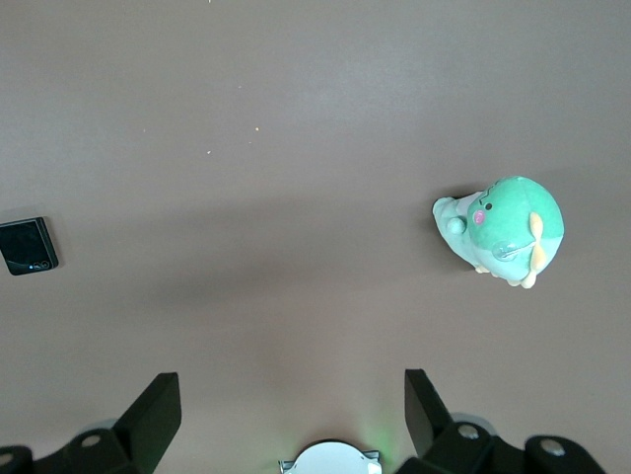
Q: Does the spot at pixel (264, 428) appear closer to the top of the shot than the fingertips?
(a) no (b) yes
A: a
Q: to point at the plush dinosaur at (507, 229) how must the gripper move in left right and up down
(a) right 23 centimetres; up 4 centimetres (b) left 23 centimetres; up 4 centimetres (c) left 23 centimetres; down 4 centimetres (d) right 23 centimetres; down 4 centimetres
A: a
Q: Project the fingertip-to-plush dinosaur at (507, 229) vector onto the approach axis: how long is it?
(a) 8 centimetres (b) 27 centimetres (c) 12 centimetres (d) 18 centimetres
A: b
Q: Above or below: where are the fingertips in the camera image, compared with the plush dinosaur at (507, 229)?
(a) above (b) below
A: b
